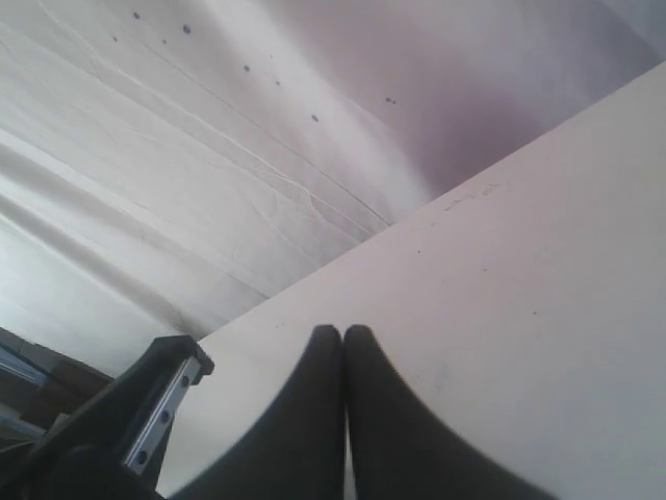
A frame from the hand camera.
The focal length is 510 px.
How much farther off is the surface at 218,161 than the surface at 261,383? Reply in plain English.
0.104m, approximately.
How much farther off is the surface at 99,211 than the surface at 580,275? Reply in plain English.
0.657m, approximately.
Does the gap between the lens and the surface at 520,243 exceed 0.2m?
yes
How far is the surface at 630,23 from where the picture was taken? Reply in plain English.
The camera is 0.449m from the surface at 630,23.
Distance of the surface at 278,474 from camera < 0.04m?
no
